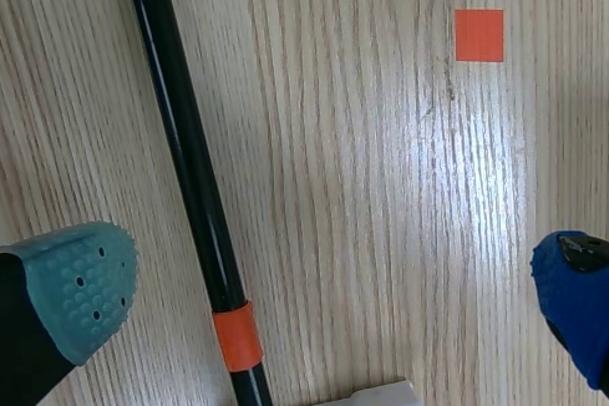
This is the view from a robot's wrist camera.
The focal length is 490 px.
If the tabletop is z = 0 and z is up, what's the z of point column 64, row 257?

9 cm

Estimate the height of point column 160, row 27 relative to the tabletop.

2 cm

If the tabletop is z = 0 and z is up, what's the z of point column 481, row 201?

0 cm

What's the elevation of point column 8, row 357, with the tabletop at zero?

10 cm

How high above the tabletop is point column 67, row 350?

9 cm

